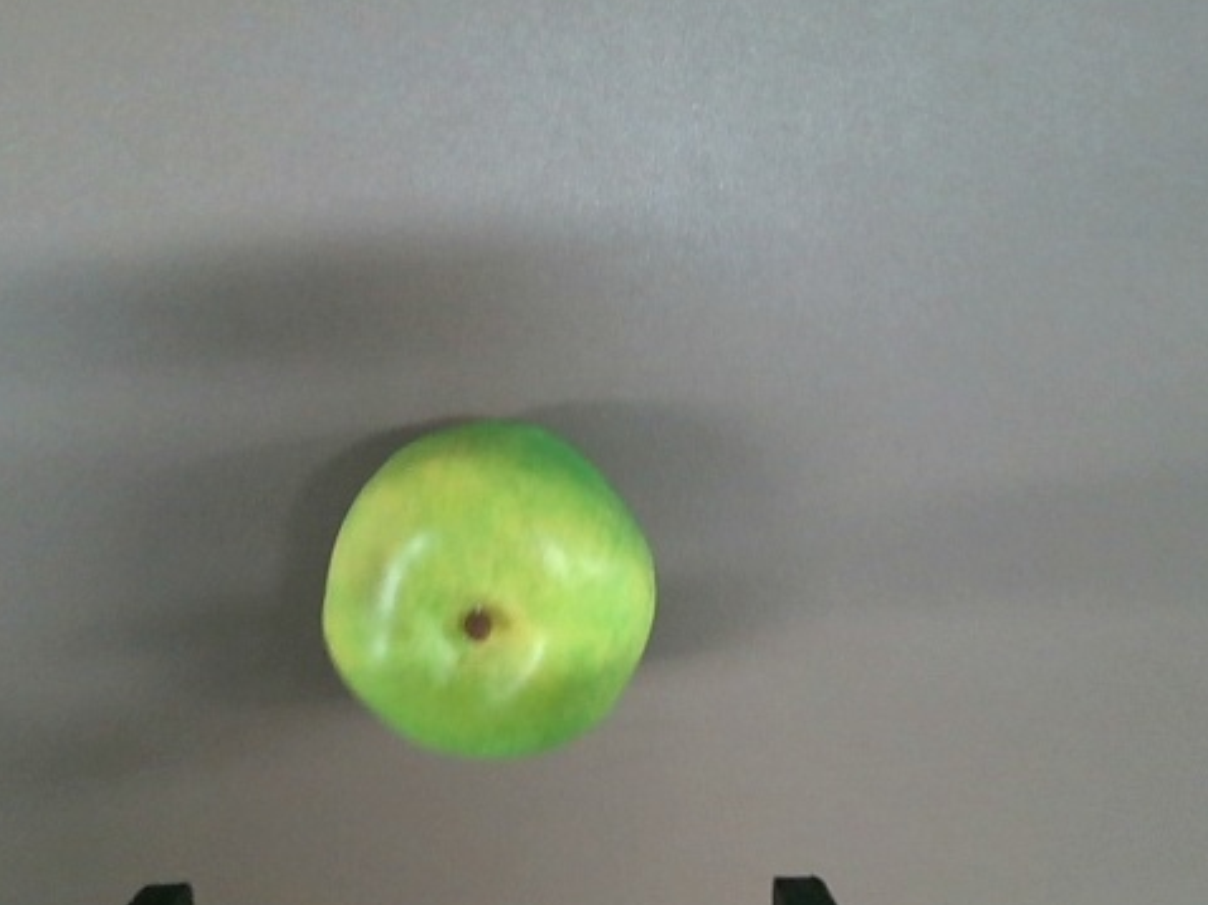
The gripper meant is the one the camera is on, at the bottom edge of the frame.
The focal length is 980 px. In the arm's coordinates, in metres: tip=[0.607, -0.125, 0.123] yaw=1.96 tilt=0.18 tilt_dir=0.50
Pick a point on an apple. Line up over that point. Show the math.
Apple: at (489, 587)
Spot straight below the gripper: (493, 714)
Offset right in the image ≈ 0.000 m
Offset up in the image ≈ 0.030 m
Image right, in the arm's axes = (cos(yaw), sin(yaw)) = (cos(1.96), sin(1.96)) = (-0.379, 0.925)
Image up, in the arm's axes = (-sin(yaw), cos(yaw)) = (-0.925, -0.379)
Move = offset right * image right + offset up * image up = 0.000 * (-0.379, 0.925) + 0.030 * (-0.925, -0.379) = (-0.028, -0.011) m
Goal = tip + move = (0.607, -0.125) + (-0.028, -0.011) = (0.579, -0.136) m
Distance to move = sqrt((-0.028)^2 + (-0.011)^2) = 0.030 m
Lined up before the move (within 0.02 m)? 0.030 >= 0.02, so no
